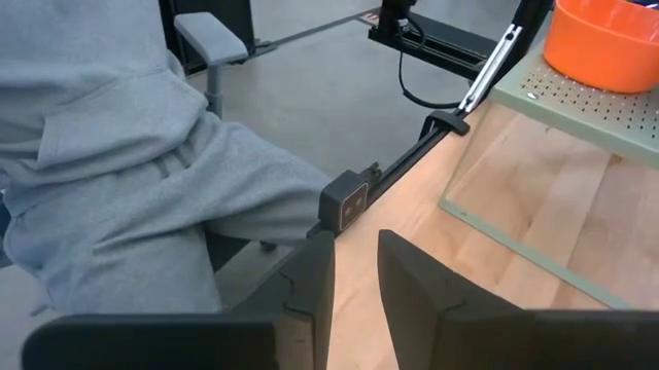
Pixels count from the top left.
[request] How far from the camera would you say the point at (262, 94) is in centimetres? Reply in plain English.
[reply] The point at (262, 94) has a depth from the camera of 214.2 cm.
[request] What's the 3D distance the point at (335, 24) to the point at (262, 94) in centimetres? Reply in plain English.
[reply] Straight-line distance, the point at (335, 24) to the point at (262, 94): 139.0 cm.
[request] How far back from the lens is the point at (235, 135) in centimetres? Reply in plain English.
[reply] The point at (235, 135) has a depth from the camera of 70.7 cm.
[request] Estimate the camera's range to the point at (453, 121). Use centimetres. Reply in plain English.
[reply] The point at (453, 121) lies at roughly 50.7 cm from the camera.
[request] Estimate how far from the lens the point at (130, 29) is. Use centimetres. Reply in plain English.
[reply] In camera coordinates, the point at (130, 29) has a depth of 62.2 cm.
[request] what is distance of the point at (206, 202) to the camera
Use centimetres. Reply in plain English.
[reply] The point at (206, 202) sits 59.7 cm from the camera.
